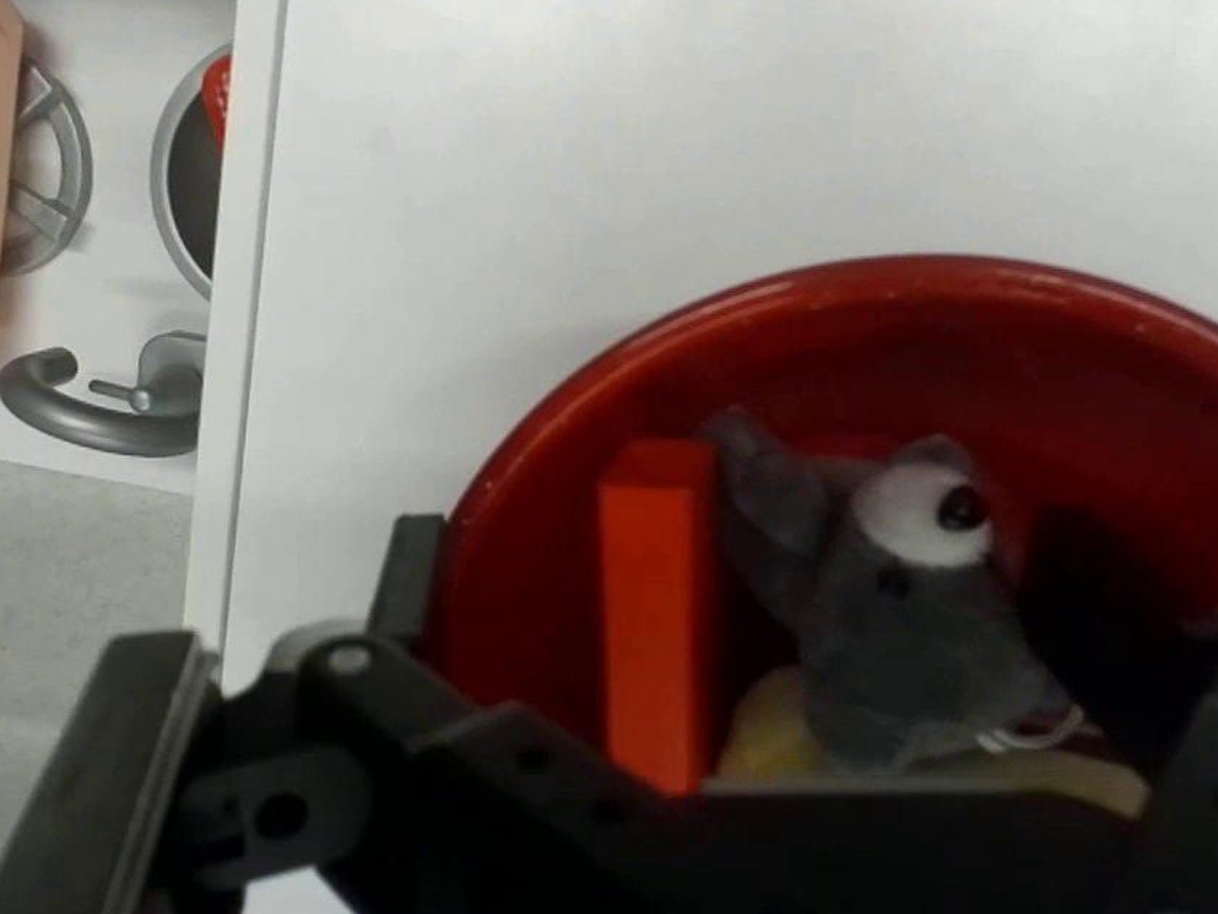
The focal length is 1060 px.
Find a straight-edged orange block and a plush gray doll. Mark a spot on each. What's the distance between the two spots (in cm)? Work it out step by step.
Straight-edged orange block: pixel (656, 611), depth ≈ 17.1 cm
Plush gray doll: pixel (907, 656), depth ≈ 16.3 cm
Gap in the image plane ≈ 3.8 cm
Depth gap = 17.1 - 16.3 = 0.8 cm
Straight-line distance = √(gap in the image plane² + depth gap²) = √(3.8² + 0.8²) = 3.9 cm
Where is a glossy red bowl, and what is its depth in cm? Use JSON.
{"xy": [1159, 409], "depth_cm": 16.6}
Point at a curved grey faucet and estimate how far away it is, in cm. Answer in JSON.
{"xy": [106, 428], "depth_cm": 47.8}
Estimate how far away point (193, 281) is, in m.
0.618
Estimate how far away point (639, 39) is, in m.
0.201
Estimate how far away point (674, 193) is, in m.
0.206
